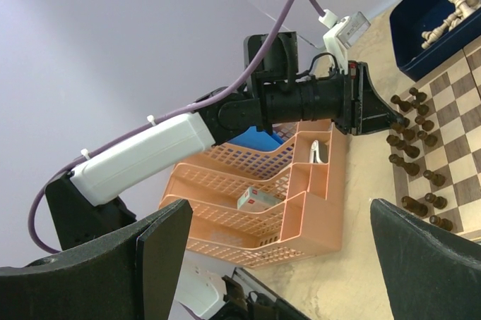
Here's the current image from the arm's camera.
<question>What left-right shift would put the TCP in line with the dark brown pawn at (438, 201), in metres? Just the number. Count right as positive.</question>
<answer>+0.188</answer>
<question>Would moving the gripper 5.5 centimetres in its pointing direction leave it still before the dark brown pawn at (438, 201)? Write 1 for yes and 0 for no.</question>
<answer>1</answer>
